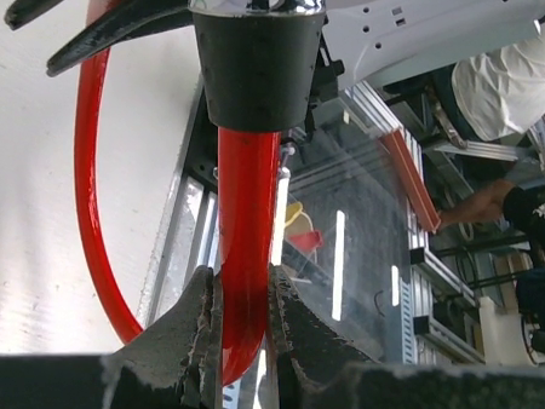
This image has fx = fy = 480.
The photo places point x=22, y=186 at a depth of 328 millimeters.
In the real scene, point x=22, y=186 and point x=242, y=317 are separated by 268 millimeters, point to point.
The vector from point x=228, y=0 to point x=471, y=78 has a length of 1896 millimeters.
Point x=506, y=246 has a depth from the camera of 2962 millimeters.
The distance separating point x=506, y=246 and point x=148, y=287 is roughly 3001 millimeters.
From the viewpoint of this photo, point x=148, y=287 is 391 millimeters away.
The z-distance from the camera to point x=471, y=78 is 1779 millimeters.
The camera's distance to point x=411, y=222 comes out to 875 millimeters.
